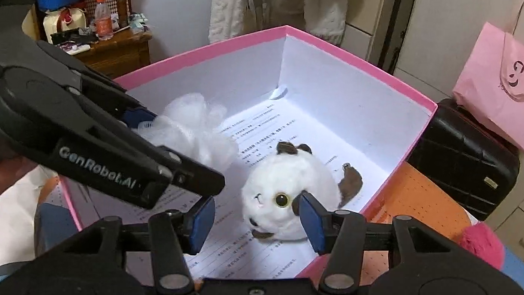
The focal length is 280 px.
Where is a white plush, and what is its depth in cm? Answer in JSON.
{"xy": [286, 190], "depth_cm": 19.8}
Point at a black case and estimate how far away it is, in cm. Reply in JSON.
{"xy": [462, 156], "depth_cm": 61.3}
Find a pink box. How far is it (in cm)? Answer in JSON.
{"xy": [354, 59], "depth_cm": 27.8}
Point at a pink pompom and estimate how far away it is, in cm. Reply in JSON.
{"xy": [481, 240], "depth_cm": 17.9}
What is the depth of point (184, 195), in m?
0.265
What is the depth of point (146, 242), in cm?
8.7
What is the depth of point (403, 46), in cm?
84.3
